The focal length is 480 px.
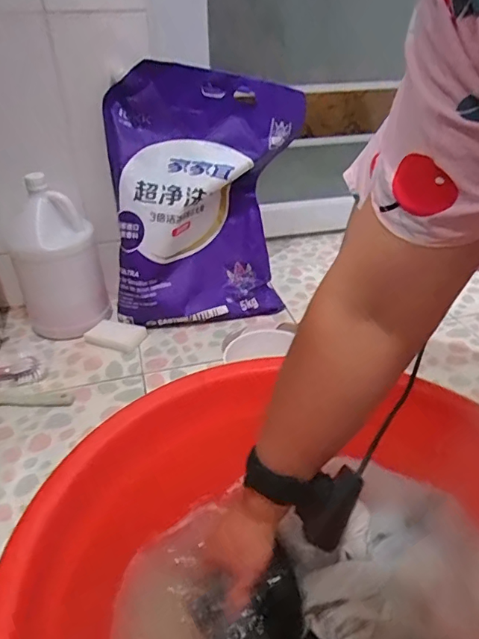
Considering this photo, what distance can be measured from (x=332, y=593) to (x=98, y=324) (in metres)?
0.67

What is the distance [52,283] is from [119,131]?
30.5 cm

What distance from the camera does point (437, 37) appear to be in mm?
237

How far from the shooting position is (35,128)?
0.90 m

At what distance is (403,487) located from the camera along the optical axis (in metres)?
0.51

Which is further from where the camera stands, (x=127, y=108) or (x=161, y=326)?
(x=161, y=326)

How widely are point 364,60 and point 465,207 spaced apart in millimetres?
1775

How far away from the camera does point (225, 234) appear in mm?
991

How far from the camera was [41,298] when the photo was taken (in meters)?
0.93

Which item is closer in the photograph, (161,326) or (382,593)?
(382,593)

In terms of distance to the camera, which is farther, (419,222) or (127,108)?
(127,108)

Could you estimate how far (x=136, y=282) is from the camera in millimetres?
917

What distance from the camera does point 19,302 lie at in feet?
3.64

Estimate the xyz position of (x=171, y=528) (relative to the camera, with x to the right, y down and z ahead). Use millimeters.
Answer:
(-76, 236, 538)

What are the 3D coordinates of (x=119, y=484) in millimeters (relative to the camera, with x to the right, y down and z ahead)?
(-122, 167, 482)

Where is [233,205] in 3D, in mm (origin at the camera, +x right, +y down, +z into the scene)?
(-12, -236, 988)

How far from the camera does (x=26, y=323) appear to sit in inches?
40.04

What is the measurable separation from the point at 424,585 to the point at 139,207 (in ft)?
2.36

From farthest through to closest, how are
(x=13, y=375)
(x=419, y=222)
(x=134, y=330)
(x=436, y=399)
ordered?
(x=134, y=330) → (x=13, y=375) → (x=436, y=399) → (x=419, y=222)

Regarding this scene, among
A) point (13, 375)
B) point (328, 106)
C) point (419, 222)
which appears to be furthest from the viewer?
point (328, 106)

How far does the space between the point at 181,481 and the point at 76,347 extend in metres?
0.50

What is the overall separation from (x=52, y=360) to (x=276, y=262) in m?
0.61

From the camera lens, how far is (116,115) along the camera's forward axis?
0.86 meters
